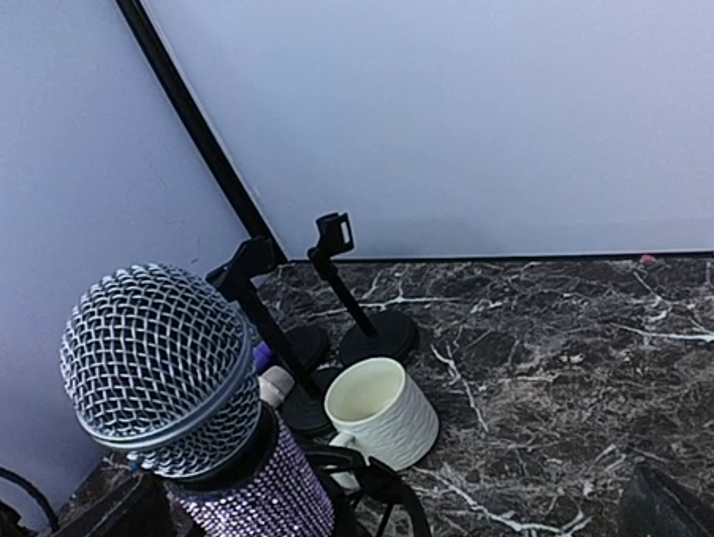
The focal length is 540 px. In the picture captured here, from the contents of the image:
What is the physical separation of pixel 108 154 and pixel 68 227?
0.146 meters

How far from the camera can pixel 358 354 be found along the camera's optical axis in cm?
71.3

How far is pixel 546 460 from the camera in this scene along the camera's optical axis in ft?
1.542

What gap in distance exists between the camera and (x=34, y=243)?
77.4cm

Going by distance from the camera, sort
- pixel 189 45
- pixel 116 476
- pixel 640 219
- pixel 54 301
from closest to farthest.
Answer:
pixel 640 219 → pixel 116 476 → pixel 54 301 → pixel 189 45

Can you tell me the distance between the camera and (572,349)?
56.4 cm

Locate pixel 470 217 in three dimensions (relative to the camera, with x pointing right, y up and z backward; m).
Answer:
(0.168, 0.074, -0.784)

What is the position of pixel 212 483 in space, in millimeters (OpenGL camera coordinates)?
(-40, -59, -138)

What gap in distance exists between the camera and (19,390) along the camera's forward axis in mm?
750

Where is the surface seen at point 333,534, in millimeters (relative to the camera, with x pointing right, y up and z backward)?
(-9, -90, -170)

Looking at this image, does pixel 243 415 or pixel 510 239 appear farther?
pixel 510 239

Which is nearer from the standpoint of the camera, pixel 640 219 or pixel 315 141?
pixel 640 219

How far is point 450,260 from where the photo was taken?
0.827 metres

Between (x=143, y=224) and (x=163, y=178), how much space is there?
0.095 m

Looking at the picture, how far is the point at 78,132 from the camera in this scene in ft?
2.704

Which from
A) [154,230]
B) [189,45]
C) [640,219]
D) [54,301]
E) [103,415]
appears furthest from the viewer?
[154,230]

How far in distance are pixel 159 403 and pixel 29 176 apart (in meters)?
0.827

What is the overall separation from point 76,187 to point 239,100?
1.048ft

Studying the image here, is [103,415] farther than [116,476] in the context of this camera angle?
No

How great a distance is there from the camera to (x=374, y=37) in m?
0.669

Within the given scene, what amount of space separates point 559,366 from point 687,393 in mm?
148

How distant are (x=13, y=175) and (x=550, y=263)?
0.826m

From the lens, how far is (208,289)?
0.458 ft
